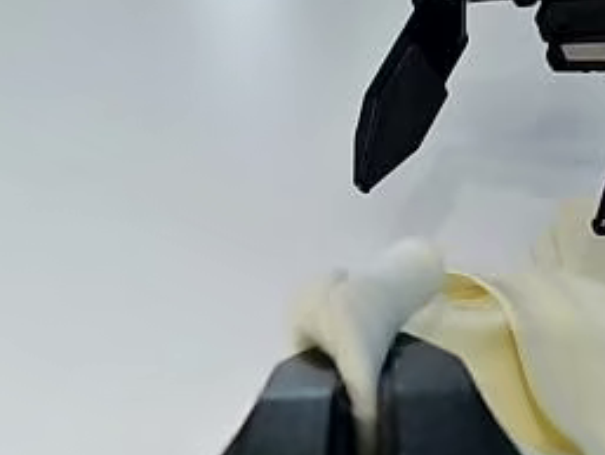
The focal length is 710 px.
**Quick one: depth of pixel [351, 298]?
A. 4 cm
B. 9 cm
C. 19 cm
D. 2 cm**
B.

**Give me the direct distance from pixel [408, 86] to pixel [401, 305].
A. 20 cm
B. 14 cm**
A.

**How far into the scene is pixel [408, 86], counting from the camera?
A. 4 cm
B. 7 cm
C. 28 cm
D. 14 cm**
C.

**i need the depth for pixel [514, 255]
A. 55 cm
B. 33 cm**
B.

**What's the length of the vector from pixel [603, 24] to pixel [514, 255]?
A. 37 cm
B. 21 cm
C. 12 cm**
C.

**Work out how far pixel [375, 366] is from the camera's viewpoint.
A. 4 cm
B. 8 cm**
B.

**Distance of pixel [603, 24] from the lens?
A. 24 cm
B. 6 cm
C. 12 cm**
A.

